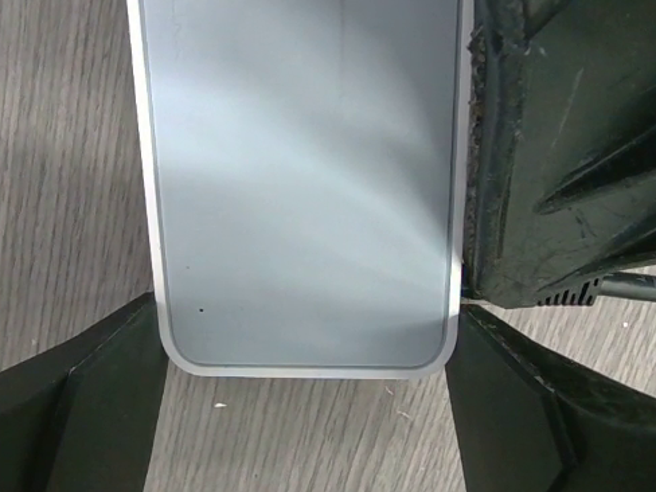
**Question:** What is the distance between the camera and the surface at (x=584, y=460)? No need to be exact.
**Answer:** 7cm

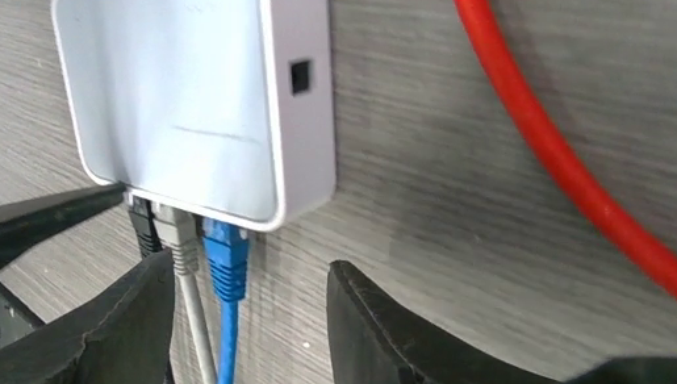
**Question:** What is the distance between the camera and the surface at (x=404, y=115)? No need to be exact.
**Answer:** 14cm

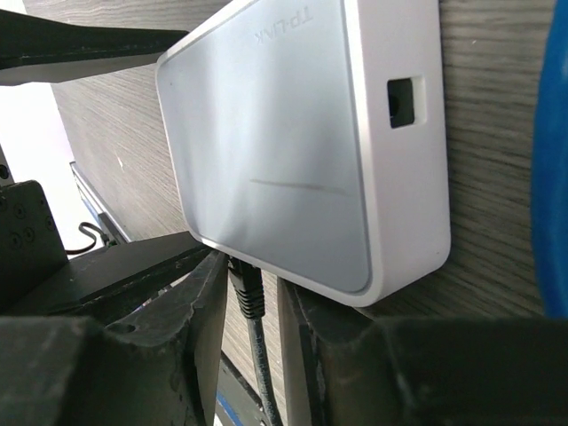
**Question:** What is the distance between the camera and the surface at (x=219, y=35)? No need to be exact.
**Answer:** 10cm

